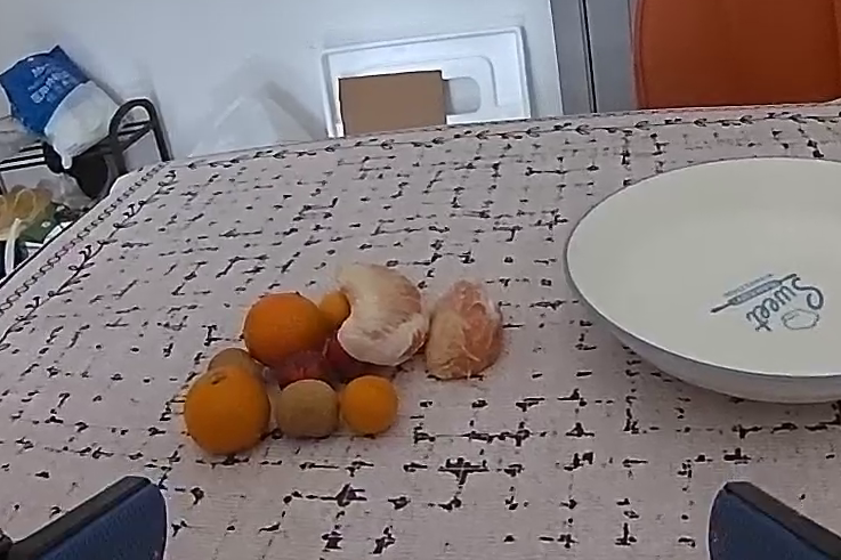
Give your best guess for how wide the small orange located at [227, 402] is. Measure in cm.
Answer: 3.9
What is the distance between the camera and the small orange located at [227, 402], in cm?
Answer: 35.5
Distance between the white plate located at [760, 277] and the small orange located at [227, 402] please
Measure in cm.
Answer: 26.3
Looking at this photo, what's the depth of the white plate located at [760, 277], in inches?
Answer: 16.1
